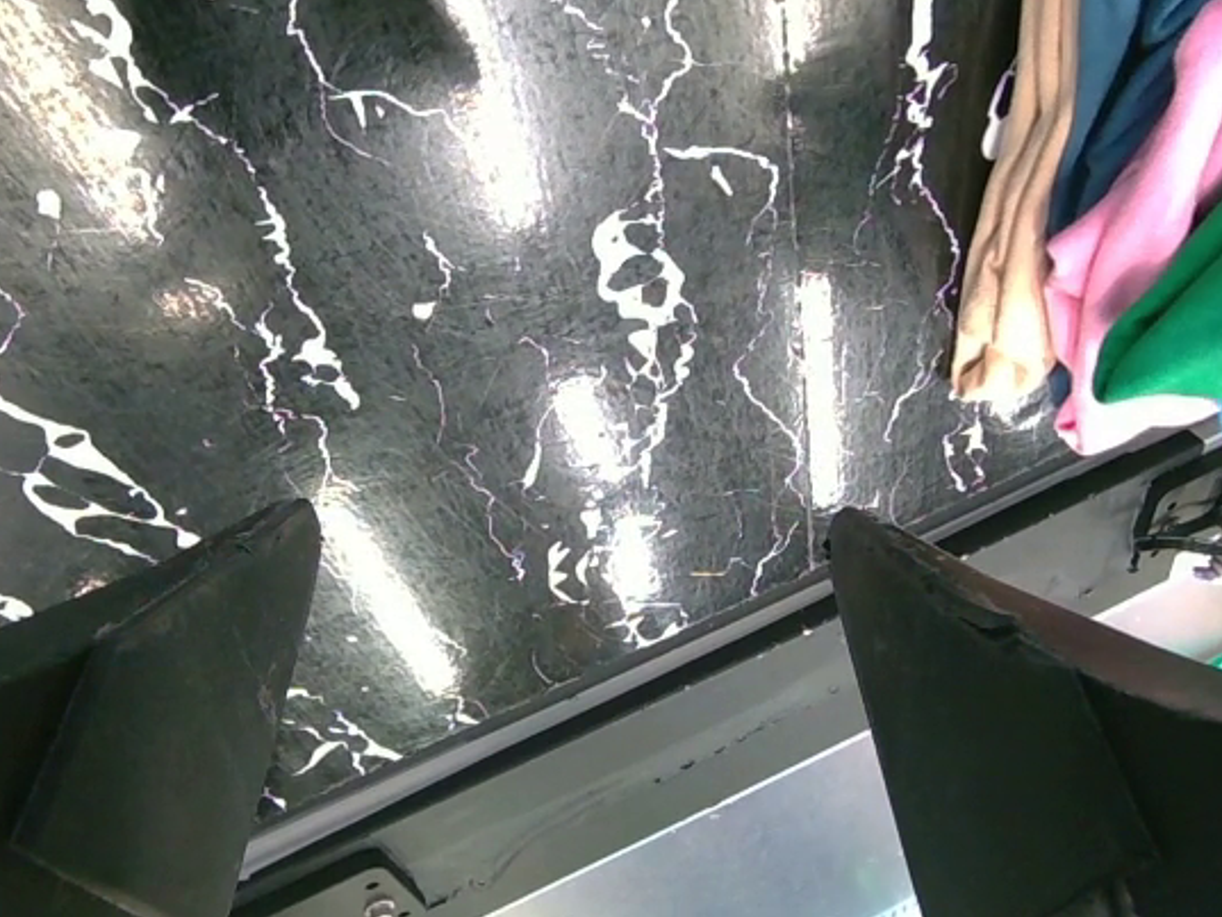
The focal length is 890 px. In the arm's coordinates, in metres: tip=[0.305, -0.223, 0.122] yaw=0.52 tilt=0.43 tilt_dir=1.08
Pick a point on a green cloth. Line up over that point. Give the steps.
Green cloth: at (1218, 331)
Going straight down, the gripper lands at: (429, 239)
Gap right in the picture ≈ 0.179 m
Gap up in the picture ≈ -0.011 m
Picture right, in the arm's axes = (cos(yaw), sin(yaw)) = (cos(0.52), sin(0.52)) = (0.868, 0.497)
Picture up, in the arm's axes = (-sin(yaw), cos(yaw)) = (-0.497, 0.868)
Move = gap right × picture right + gap up × picture up = 0.179 × (0.868, 0.497) + (-0.011) × (-0.497, 0.868) = (0.161, 0.079) m
New position = tip + move = (0.305, -0.223) + (0.161, 0.079) = (0.466, -0.144) m
Length of the move = √(0.161² + 0.079²) = 0.179 m
Lined up before the move (within 0.02 m)? 0.179 ≥ 0.02, so no
